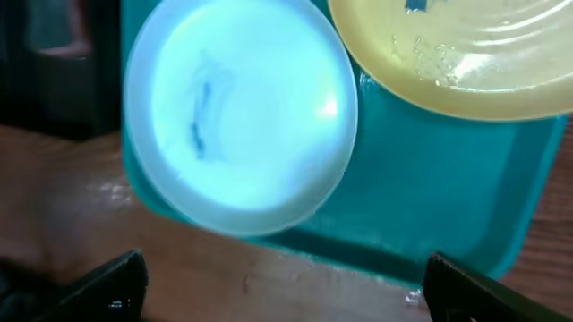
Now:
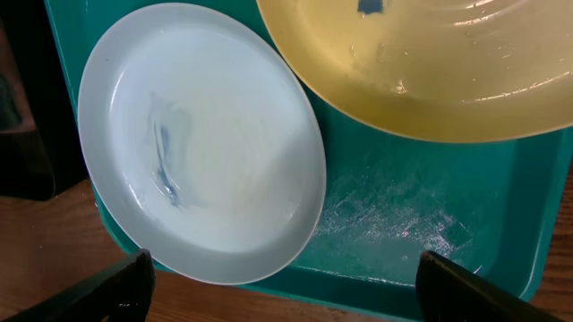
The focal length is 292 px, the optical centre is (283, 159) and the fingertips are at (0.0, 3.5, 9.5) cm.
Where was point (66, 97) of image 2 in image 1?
[118, 37]
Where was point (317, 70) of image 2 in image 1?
[363, 49]
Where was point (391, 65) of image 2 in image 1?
[424, 55]
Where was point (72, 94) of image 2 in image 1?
[128, 38]
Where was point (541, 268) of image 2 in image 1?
[516, 250]
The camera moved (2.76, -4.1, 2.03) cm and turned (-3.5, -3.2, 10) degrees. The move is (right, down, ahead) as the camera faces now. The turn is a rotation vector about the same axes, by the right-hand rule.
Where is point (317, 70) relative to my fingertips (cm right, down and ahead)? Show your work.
Match in image 1: (363, 49)
Lens distortion: small
Corrected for the turn = (363, 49) rotated by (3.5, 3.2, -10) degrees = (360, 12)
Parallax in y = 12 - 70 = -58 px
Pixels from centre = 12 - 159 = -147 px
Depth = (focal length · move down - pixels from centre · move ahead) / parallax = (292 · (-4.1) - (-147) · 2.03) / (-58) = (-1197.2 - (-298.41)) / (-58) = -898.79 / (-58) = 15.5 cm
Right of the camera = (x - centre x) · depth / focal length = (317 - 283) · 15.5 / 292 = 1.8 cm
Down from the camera = (y - centre y) · depth / focal length = (70 - 159) · 15.5 / 292 = -4.7 cm
From the fingertips = (right, down, depth) - fingertips = (1.8, -4.7, 15.5) - (0.0, 3.5, 9.5) = (1.8, -8.2, 6.0) cm
Between the fingers? no
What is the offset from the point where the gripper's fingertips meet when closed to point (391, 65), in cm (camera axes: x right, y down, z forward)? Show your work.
Match in image 1: (424, 55)
Lens distortion: small
Corrected for the turn = (424, 55) rotated by (3.5, 3.2, -10) degrees = (426, 5)
Parallax in y = 5 - 65 = -60 px
Pixels from centre = 5 - 159 = -154 px
Depth = (focal length · move down - pixels from centre · move ahead) / parallax = (292 · (-4.1) - (-154) · 2.03) / (-60) = (-1197.2 - (-312.62)) / (-60) = -884.58 / (-60) = 14.7 cm
Right of the camera = (x - centre x) · depth / focal length = (391 - 283) · 14.7 / 292 = 5.4 cm
Down from the camera = (y - centre y) · depth / focal length = (65 - 159) · 14.7 / 292 = -4.7 cm
From the fingertips = (right, down, depth) - fingertips = (5.4, -4.7, 14.7) - (0.0, 3.5, 9.5) = (5.4, -8.2, 5.2) cm
Between the fingers? no
